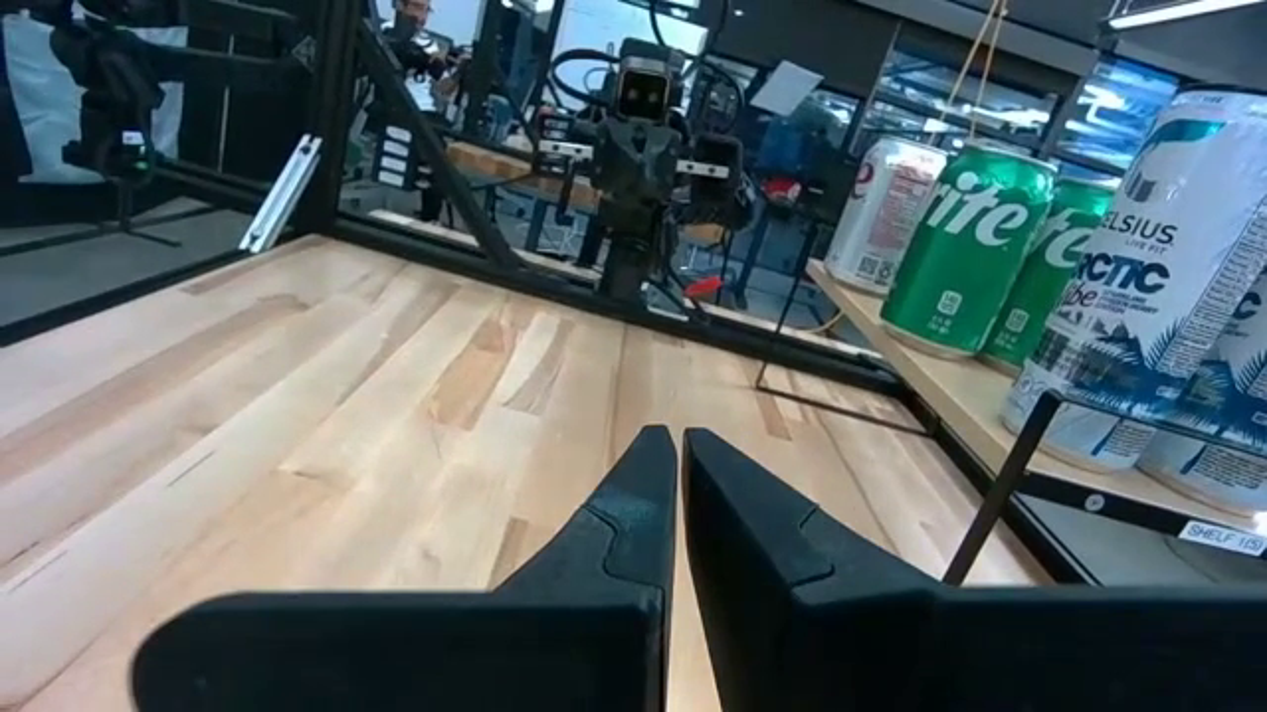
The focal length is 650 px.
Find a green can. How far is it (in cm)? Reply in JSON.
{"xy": [982, 218], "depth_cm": 36.9}
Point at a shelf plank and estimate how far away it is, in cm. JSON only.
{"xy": [965, 388], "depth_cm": 34.5}
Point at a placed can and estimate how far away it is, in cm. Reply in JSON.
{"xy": [1208, 471], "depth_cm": 28.9}
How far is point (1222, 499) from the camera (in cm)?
28.4
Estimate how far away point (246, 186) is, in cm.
75.5
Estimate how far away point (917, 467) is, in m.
0.58
